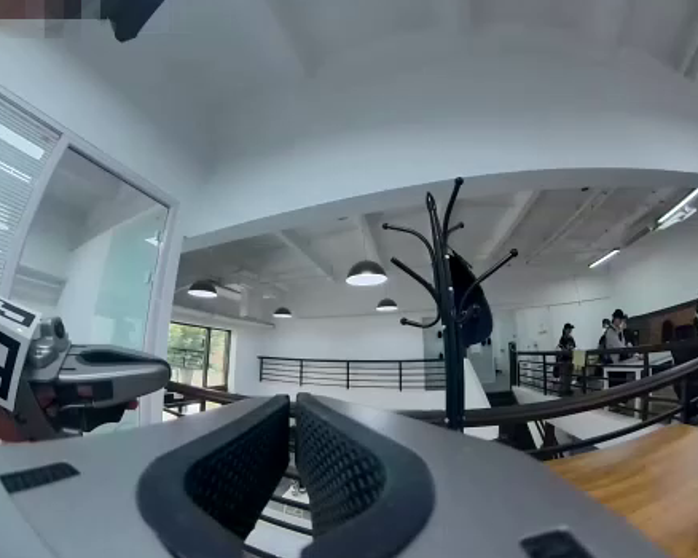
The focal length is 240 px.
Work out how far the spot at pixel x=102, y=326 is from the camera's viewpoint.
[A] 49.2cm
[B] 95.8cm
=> B
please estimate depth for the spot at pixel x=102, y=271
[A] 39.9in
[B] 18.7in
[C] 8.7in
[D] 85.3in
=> A
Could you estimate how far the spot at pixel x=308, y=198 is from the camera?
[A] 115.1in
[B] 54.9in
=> B
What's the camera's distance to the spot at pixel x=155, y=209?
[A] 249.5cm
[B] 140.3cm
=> B
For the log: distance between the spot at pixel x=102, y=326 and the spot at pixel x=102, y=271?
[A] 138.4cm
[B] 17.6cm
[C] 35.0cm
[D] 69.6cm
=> C
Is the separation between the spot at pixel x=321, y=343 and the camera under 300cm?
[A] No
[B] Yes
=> A
